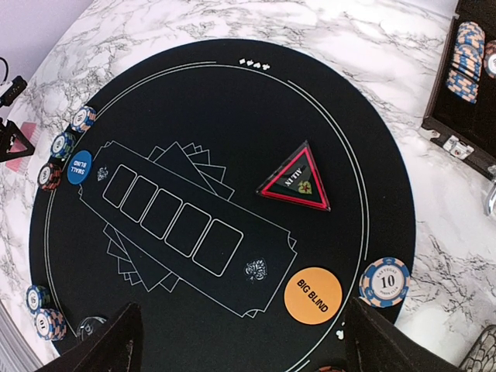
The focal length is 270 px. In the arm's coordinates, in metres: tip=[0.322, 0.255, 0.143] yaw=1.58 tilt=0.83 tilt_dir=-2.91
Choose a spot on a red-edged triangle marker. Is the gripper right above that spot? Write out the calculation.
Red-edged triangle marker: at (295, 184)
Going straight down, the gripper lands at: (278, 296)
Gap right in the image: about 0.020 m
Gap up in the image: about 0.098 m
Image right, in the arm's axes = (cos(yaw), sin(yaw)) = (cos(1.58), sin(1.58)) = (-0.009, 1.000)
Image up, in the arm's axes = (-sin(yaw), cos(yaw)) = (-1.000, -0.009)
Move = gap right * image right + gap up * image up = 0.020 * (-0.009, 1.000) + 0.098 * (-1.000, -0.009) = (-0.098, 0.019) m
Target = tip + move = (0.322, 0.255) + (-0.098, 0.019) = (0.224, 0.274) m
Length of the move = sqrt((-0.098)^2 + 0.019^2) = 0.100 m
Lined up (within 0.02 m)? 0.100 >= 0.02, so no
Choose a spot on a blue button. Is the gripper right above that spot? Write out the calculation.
Blue button: at (80, 166)
Going straight down, the gripper lands at: (278, 296)
Gap right in the image: about -0.252 m
Gap up in the image: about 0.148 m
Image right, in the arm's axes = (cos(yaw), sin(yaw)) = (cos(1.58), sin(1.58)) = (-0.009, 1.000)
Image up, in the arm's axes = (-sin(yaw), cos(yaw)) = (-1.000, -0.009)
Move = gap right * image right + gap up * image up = -0.252 * (-0.009, 1.000) + 0.148 * (-1.000, -0.009) = (-0.146, -0.253) m
Target = tip + move = (0.322, 0.255) + (-0.146, -0.253) = (0.176, 0.002) m
Length of the move = sqrt((-0.146)^2 + (-0.253)^2) = 0.292 m
Lined up (within 0.02 m)? 0.292 >= 0.02, so no
